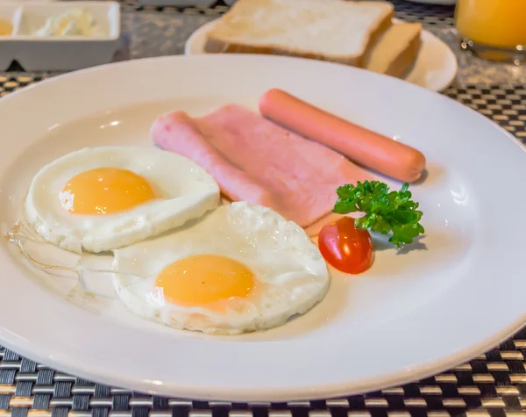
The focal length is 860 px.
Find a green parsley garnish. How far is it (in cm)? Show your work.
Location: (381, 210)
Edge pixels: (337, 190), (423, 230)
Size in the image = √((423 - 337)² + (230 - 190)²) = 95 px
True size ≈ 4.0 cm
Distance = focal length × true size / size in the image = 860 × 4.0 / 95 = 36.2 cm
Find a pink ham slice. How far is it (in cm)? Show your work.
Location: (260, 161)
Edge pixels: (155, 121), (371, 177)
Size in the image = √((371 - 155)² + (177 - 121)²) = 223 px
True size ≈ 10.6 cm
Distance = focal length × true size / size in the image = 860 × 10.6 / 223 = 40.9 cm
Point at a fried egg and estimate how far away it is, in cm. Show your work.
Location: (223, 272)
Edge pixels: (115, 281), (325, 265)
Size in the image = √((325 - 115)² + (281 - 265)²) = 211 px
True size ≈ 8.2 cm
Distance = focal length × true size / size in the image = 860 × 8.2 / 211 = 33.4 cm
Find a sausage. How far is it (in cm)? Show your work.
Location: (344, 136)
Edge pixels: (259, 99), (421, 171)
Size in the image = √((421 - 259)² + (171 - 99)²) = 177 px
True size ≈ 8.4 cm
Distance = focal length × true size / size in the image = 860 × 8.4 / 177 = 40.8 cm
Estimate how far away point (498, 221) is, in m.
0.36
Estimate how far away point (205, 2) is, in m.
0.61
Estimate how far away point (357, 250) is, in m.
0.35
